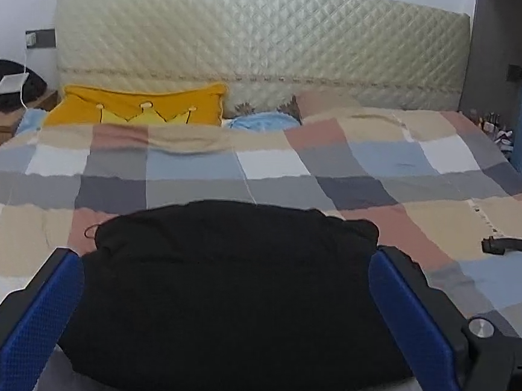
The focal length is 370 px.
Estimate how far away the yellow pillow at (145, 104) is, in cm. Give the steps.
Physical size ≈ 61.4 cm
Opposite edges: (56, 105), (223, 104)
Size in pixels = √((223 - 56)² + (105 - 104)²) = 167 px
Distance = focal length · physical size / size in pixels = 370 · 61.4 / 167 = 136.0 cm
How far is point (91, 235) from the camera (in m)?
0.732
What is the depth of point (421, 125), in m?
1.190
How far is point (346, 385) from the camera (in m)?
0.387
